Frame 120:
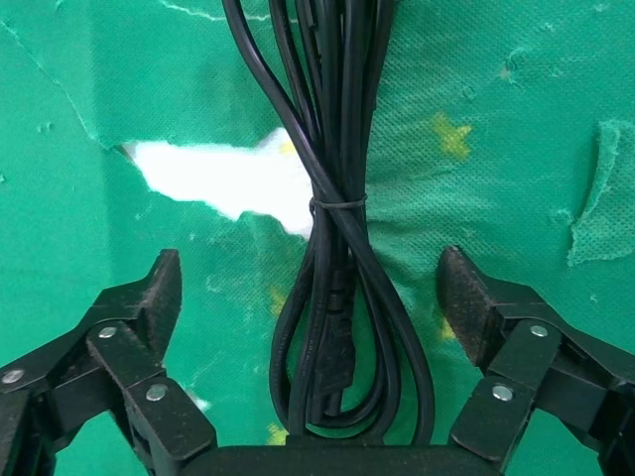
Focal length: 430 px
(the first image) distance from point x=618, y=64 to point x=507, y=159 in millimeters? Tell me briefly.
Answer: About 41 mm apart.
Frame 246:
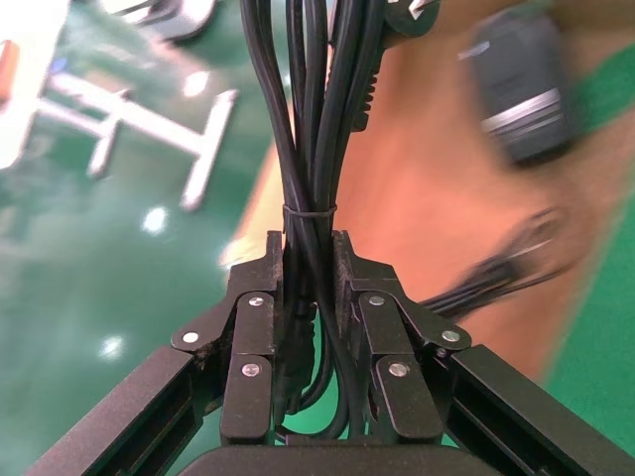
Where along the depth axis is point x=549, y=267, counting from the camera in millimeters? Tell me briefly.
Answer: 281 mm, roughly.
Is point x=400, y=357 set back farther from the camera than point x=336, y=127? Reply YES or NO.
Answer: NO
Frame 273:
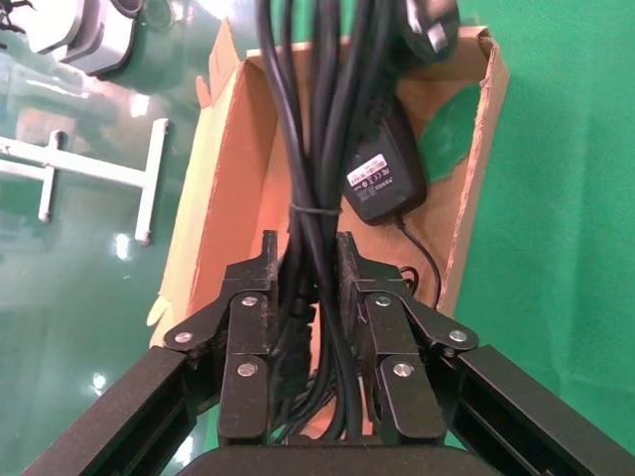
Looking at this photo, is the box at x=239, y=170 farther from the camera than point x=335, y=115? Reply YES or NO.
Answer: YES
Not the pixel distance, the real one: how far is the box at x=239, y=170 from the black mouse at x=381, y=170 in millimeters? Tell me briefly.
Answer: About 118 mm apart.
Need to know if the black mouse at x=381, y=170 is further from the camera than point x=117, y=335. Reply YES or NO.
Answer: NO
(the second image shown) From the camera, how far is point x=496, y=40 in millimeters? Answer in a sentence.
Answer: It's roughly 292 mm from the lens.
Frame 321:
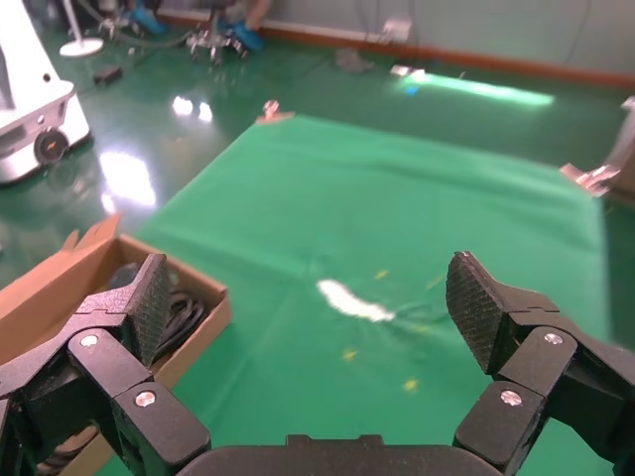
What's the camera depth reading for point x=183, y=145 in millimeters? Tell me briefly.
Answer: 2256 mm, roughly.
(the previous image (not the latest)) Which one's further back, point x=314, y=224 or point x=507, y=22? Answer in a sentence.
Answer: It would be point x=507, y=22.
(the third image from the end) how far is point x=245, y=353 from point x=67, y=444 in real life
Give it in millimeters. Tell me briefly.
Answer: About 39 mm apart.
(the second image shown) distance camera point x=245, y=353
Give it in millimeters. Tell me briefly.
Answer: 98 mm or so.
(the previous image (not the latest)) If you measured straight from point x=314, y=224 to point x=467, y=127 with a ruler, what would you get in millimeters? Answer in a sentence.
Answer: I'd say 169 mm.
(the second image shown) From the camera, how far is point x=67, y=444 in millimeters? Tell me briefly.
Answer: About 75 mm from the camera.
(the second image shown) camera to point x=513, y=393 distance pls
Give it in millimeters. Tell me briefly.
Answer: 93 mm, roughly.
